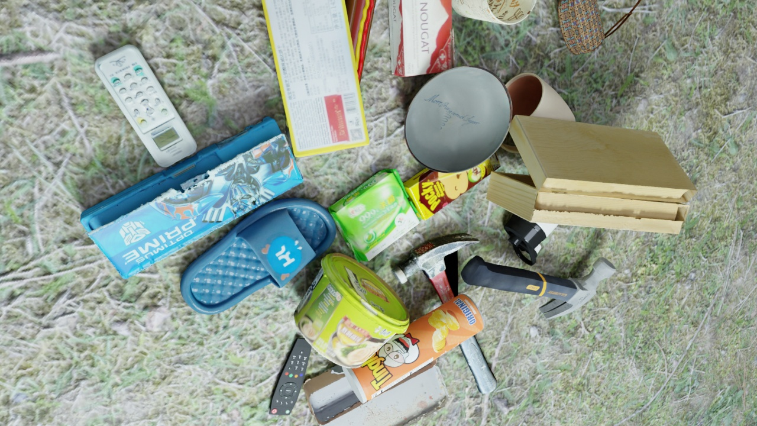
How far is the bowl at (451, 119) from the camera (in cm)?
74.4
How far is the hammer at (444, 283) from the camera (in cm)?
89.0
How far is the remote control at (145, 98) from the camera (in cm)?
60.3
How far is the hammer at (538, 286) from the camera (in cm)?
88.5
